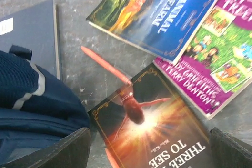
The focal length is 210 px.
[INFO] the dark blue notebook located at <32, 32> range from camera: 16.7 inches
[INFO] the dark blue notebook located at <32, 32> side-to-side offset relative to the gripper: 9.7 inches left
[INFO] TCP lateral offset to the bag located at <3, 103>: 6.3 inches left
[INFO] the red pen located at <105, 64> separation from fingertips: 10.1 inches
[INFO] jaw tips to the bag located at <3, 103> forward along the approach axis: 2.5 inches
